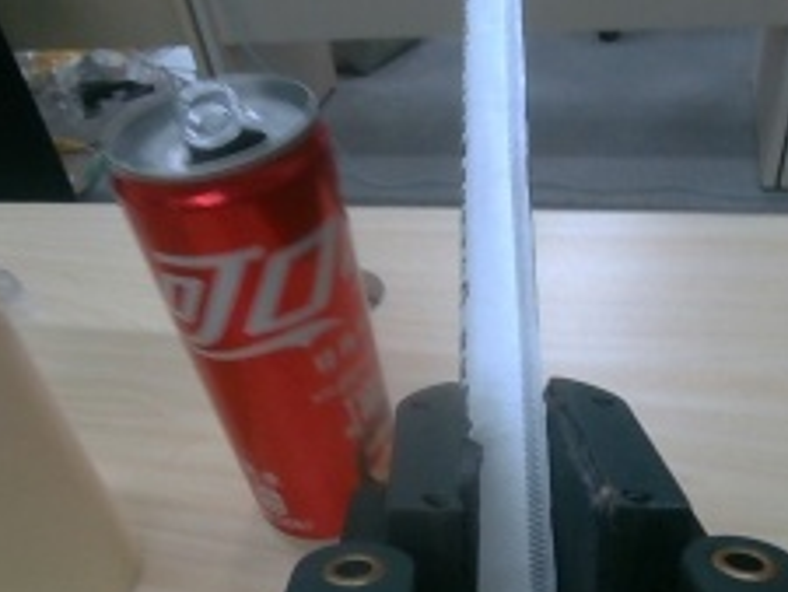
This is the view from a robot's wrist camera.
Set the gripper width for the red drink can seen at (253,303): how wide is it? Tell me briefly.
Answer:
Just about 52 millimetres.
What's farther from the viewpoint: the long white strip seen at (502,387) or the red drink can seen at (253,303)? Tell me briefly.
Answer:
Probably the red drink can.
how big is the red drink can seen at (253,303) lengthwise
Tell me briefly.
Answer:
124 millimetres, roughly.
